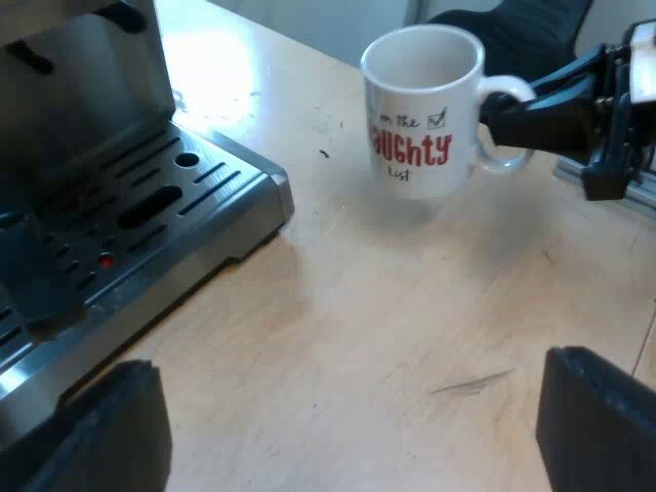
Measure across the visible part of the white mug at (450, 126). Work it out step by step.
Physical size ≈ 11.6 cm
Edges: (441, 25), (457, 188)
Apparent size = √((457 - 441)² + (188 - 25)²) = 164 px
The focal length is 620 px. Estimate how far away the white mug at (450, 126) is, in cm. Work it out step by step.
Depth = focal length · physical size / apparent size = 620 · 11.6 / 164 = 43.9 cm
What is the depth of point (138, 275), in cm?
40.3
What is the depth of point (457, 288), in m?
0.503
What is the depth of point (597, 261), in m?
0.543
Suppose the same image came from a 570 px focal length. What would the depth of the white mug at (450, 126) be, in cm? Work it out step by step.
Depth = focal length · physical size / apparent size = 570 · 11.6 / 164 = 40.3 cm
